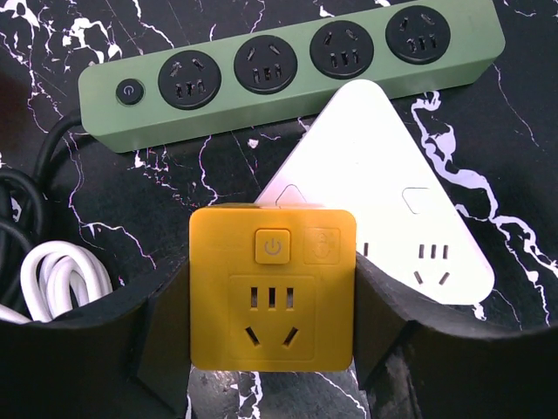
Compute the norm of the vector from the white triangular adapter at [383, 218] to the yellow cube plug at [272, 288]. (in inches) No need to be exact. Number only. 3
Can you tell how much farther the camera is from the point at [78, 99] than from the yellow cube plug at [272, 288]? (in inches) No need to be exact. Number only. 4
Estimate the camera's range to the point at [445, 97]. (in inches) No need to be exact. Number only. 9
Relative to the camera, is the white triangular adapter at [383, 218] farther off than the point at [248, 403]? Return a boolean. False
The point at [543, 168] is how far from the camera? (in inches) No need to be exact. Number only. 8
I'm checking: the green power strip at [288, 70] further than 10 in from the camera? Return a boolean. False
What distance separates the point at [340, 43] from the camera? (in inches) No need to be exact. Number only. 8
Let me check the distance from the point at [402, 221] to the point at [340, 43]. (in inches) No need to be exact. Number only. 4
